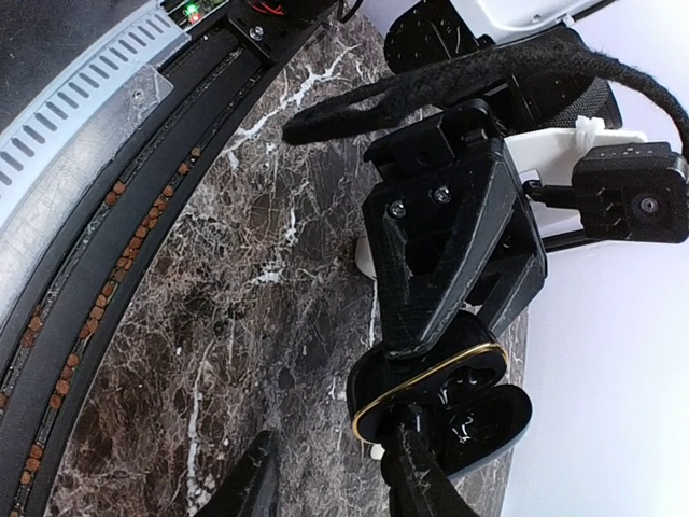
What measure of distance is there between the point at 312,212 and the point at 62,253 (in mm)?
205

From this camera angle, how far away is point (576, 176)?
11.9cm

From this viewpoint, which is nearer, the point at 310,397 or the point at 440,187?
the point at 440,187

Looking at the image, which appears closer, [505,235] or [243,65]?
[505,235]

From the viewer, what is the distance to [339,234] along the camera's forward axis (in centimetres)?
34.0

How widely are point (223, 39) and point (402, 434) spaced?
32.4 centimetres

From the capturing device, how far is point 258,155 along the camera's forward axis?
28.7 cm

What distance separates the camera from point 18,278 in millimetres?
148

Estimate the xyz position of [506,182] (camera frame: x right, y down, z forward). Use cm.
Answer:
(6.6, -3.0, 12.9)

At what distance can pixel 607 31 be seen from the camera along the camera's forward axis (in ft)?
1.273

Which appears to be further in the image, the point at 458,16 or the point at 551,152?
the point at 458,16

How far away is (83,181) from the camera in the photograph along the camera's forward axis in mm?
179

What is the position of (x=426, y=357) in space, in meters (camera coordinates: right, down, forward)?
(0.028, 0.029, 0.105)

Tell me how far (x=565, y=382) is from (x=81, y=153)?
2.719ft

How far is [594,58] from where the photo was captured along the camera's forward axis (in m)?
0.065

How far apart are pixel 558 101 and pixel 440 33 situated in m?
0.087

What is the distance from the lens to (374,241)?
0.150 meters

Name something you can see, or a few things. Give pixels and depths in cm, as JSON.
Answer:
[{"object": "case", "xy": [432, 381], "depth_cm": 10.0}]
